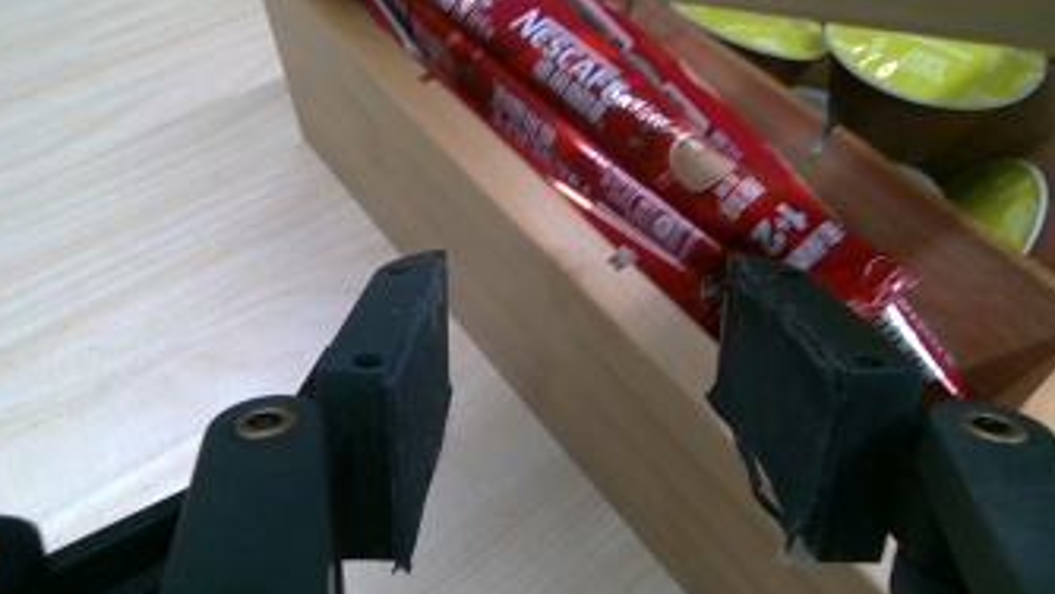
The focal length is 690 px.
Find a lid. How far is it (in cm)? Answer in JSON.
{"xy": [946, 74], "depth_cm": 16.8}
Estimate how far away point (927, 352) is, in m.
0.15
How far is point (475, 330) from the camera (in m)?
0.20
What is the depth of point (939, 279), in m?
0.16
